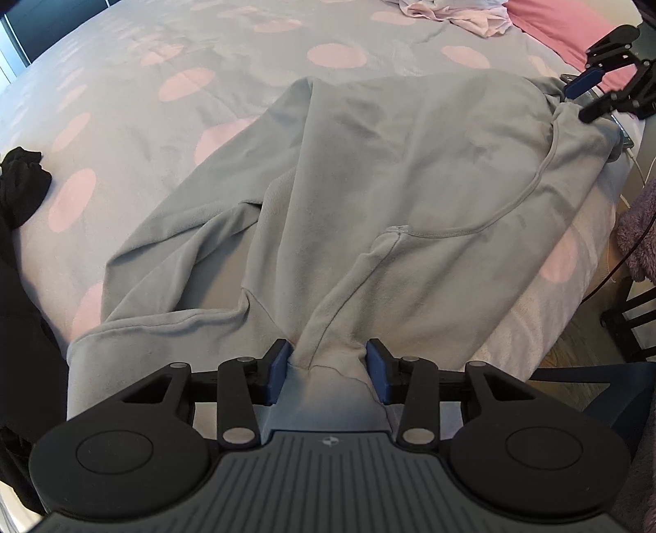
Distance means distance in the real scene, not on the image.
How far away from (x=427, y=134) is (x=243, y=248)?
140 mm

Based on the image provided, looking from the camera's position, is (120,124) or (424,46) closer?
(120,124)

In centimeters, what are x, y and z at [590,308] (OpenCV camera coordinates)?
(74.6, 10.3, 63.7)

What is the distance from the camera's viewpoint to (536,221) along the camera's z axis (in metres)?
0.177

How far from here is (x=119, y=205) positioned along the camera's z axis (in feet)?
0.657

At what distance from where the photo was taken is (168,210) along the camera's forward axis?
0.633ft

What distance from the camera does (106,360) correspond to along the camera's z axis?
11.7cm

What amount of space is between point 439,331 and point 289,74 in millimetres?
275

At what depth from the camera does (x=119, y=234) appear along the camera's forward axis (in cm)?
19.0

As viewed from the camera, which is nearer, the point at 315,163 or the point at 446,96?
the point at 315,163

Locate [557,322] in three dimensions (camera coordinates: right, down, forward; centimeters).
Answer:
(16.4, 3.7, 17.5)

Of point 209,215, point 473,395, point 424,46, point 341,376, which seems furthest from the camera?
point 424,46

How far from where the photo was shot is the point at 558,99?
241 mm

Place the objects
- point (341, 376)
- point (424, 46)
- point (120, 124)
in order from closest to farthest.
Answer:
point (341, 376), point (120, 124), point (424, 46)

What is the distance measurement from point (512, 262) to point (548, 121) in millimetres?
197

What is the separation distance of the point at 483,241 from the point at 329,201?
0.312 ft

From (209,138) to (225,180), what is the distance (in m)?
0.056

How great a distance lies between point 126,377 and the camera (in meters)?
0.120

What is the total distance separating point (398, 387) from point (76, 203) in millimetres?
295

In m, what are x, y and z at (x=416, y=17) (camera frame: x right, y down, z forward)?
(0.136, -0.403, 0.345)

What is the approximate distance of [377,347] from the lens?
0.124 metres

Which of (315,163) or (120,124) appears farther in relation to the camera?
(120,124)

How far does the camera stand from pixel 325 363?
137 millimetres
